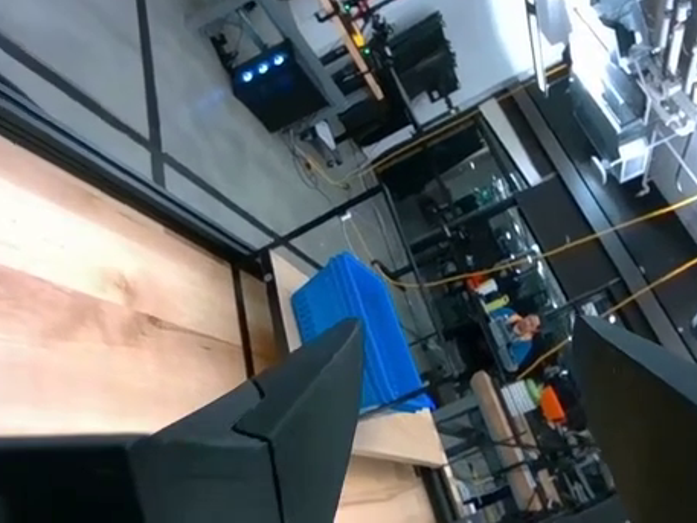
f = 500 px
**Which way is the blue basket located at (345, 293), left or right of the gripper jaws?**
Looks like left.

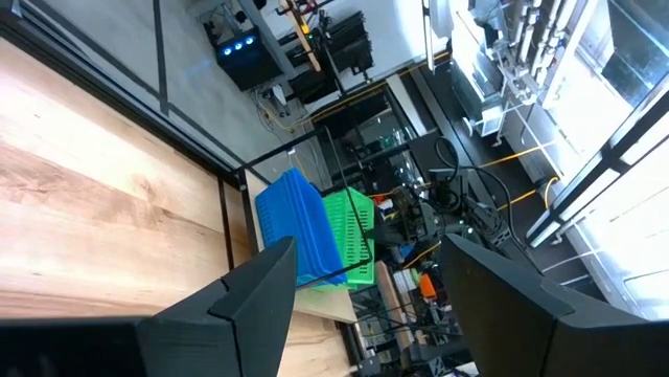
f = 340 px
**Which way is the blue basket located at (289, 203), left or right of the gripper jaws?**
Looks like left.

